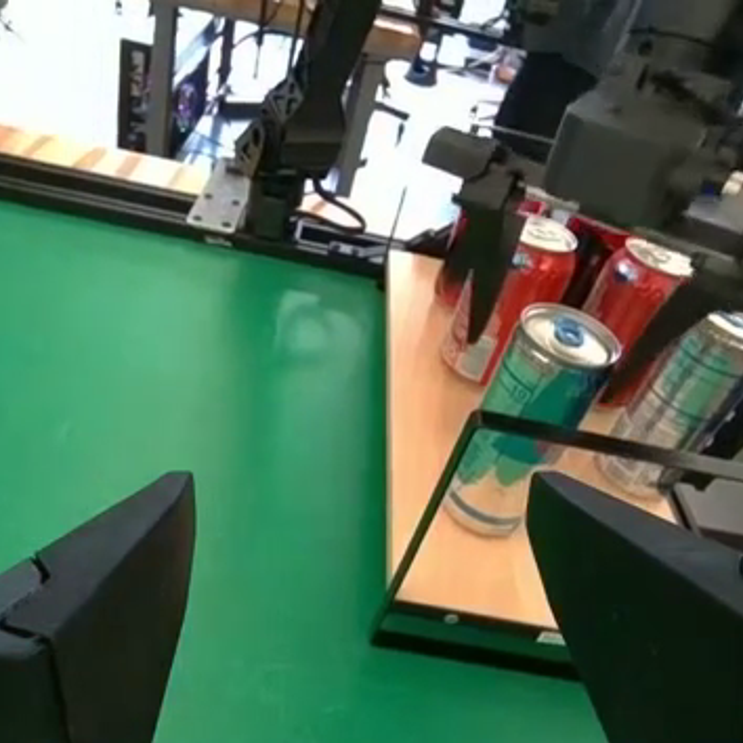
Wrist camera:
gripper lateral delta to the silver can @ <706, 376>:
9 in to the right
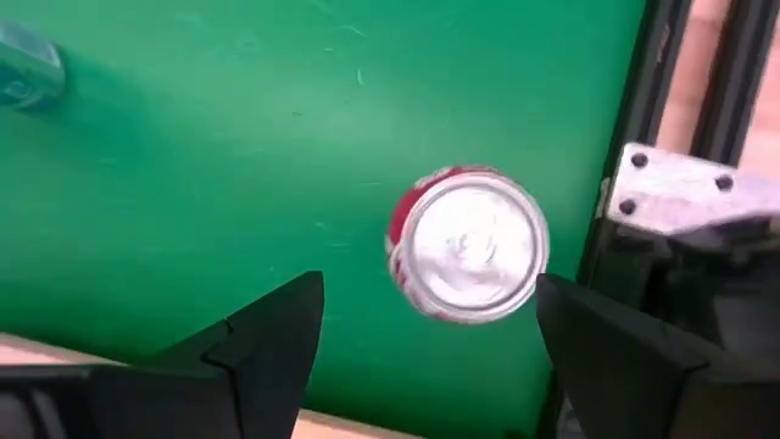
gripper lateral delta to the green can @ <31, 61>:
9 in to the left
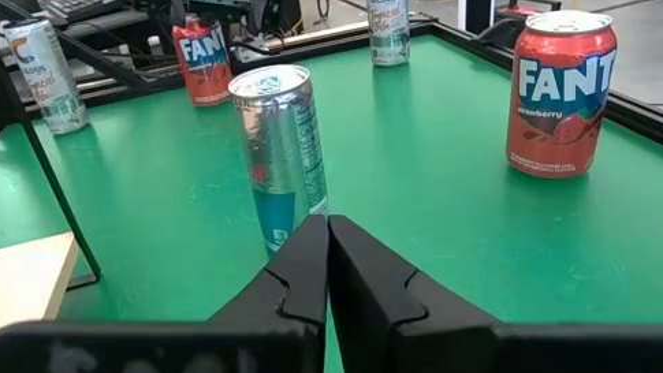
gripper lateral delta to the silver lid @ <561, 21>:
8 in to the right
